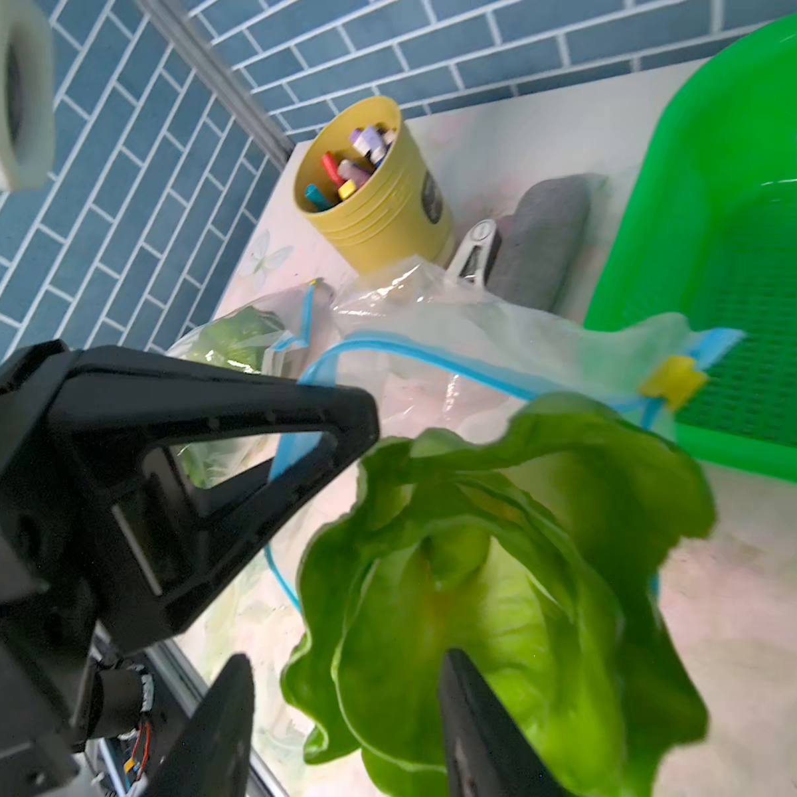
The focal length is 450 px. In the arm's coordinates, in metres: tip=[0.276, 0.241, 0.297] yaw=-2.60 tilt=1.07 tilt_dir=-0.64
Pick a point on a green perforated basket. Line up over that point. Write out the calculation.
Green perforated basket: at (795, 225)
Where the gripper would land: (579, 672)
Gap right in the picture ≈ 0.197 m
Gap up in the picture ≈ 0.257 m
Picture right, in the arm's axes = (cos(yaw), sin(yaw)) = (cos(-2.60), sin(-2.60)) = (-0.857, -0.516)
Picture up, in the arm's axes = (-sin(yaw), cos(yaw)) = (0.516, -0.857)
Move = gap right · picture right + gap up · picture up = 0.197 · (-0.857, -0.516) + 0.257 · (0.516, -0.857) = (-0.036, -0.322) m
Goal = tip + move = (0.276, 0.241) + (-0.036, -0.322) = (0.240, -0.081) m
Length of the move = √((-0.036)² + (-0.322)²) = 0.324 m
Lined up already (within 0.02 m)? 0.324 ≥ 0.02, so no
